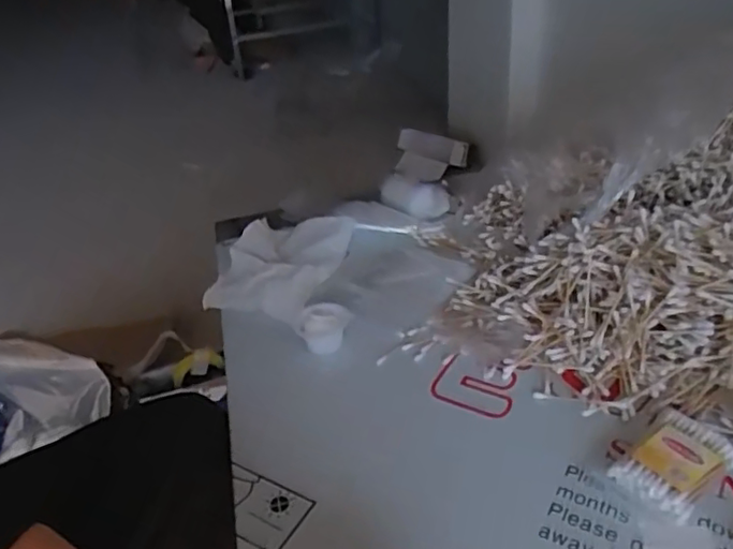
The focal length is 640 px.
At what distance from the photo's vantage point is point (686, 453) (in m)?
0.444

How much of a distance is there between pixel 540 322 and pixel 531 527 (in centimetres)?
19.6

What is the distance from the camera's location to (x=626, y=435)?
1.628 ft

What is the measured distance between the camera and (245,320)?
649 mm

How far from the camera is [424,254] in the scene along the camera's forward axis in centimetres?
72.1

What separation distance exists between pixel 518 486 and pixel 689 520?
10.7 centimetres

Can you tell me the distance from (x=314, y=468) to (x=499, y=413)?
156 mm

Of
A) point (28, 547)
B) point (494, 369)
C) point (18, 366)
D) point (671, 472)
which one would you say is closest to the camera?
point (28, 547)

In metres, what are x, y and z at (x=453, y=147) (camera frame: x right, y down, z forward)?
(0.266, -0.391, 1.973)

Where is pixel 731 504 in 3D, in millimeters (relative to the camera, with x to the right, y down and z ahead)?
(244, 154, 439)

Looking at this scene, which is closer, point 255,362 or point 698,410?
point 698,410

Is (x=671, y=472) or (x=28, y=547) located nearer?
(x=28, y=547)

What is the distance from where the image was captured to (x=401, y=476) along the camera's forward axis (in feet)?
1.597

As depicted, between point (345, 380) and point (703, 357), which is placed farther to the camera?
point (345, 380)

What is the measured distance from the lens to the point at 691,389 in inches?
20.20

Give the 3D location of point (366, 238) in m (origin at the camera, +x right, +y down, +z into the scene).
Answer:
(0.000, -0.044, 0.787)

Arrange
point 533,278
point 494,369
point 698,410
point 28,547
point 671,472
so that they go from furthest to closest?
point 533,278 > point 494,369 > point 698,410 > point 671,472 > point 28,547

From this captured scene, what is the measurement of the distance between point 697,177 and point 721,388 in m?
0.290

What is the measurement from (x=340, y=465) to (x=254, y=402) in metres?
0.108

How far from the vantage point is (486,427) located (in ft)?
1.687

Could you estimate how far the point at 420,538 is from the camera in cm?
44.0

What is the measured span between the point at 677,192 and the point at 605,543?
1.422 ft

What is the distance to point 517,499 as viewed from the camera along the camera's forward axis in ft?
1.485
